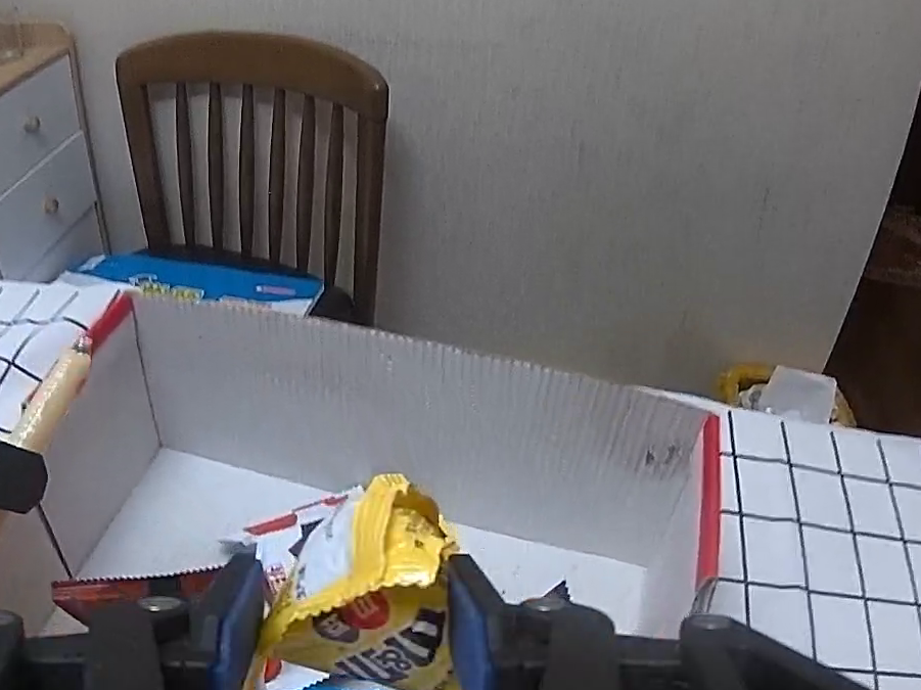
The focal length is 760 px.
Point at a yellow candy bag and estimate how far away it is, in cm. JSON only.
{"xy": [361, 603], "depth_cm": 12.1}
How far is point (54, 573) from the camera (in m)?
0.33
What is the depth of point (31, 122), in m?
0.97
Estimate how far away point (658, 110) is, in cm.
93.6
